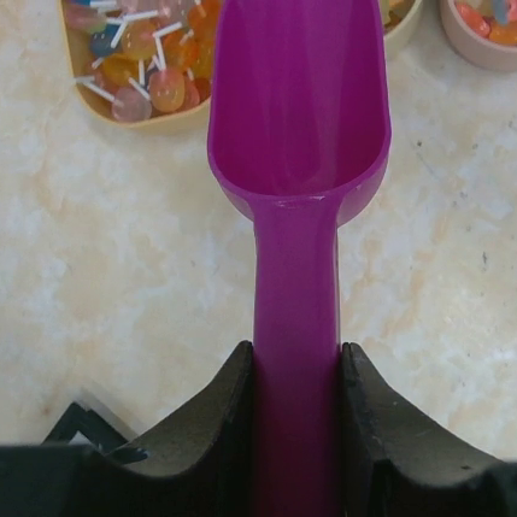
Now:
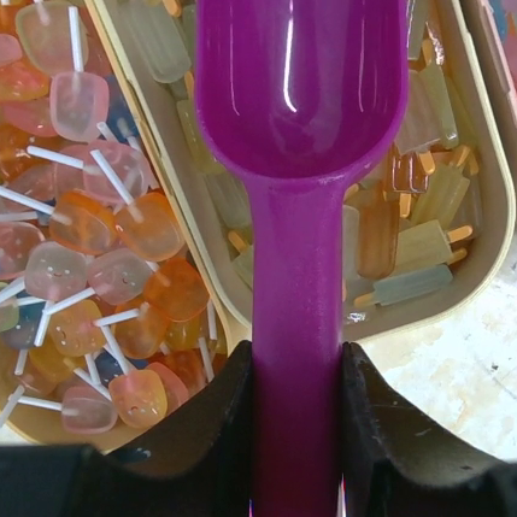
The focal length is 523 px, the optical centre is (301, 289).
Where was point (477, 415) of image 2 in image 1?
[402, 182]
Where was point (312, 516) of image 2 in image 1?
moved
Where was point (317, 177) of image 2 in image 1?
moved
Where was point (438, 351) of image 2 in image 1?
hidden
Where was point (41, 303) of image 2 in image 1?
[123, 18]
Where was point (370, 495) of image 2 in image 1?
on the gripper
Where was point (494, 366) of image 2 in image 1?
[419, 143]
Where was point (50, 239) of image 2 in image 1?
out of view
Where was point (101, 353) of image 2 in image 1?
[151, 62]
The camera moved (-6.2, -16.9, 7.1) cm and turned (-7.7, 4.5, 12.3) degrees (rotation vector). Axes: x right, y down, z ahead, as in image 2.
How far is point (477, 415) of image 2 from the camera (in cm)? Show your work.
In image 1: (402, 182)
Lens distortion: small
Corrected for the turn = (402, 182) rotated by (7.7, -4.5, -12.3) degrees = (330, 93)
Shift in y = 93 − 415 = -322 px
Pixels from centre = 93 − 289 = -196 px
Depth = (focal length × move down − pixels from centre × move ahead) / shift = (523 × (-16.9) − (-196) × 7.1) / (-322) = (-8838.7 − (-1391.6)) / (-322) = -7447.1 / (-322) = 23.1 cm
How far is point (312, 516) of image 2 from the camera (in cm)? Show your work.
In image 1: it moved, so can't triangulate
Depth by eye ≈ 11.8 cm
